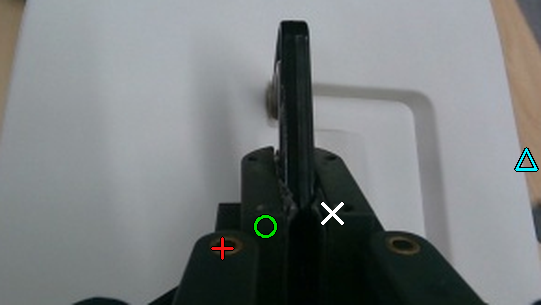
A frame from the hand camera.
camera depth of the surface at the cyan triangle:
40.9 centimeters
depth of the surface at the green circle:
7.9 centimeters
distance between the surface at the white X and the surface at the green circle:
1.3 centimeters
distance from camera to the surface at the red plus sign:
7.4 centimeters
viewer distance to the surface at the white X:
7.8 centimeters
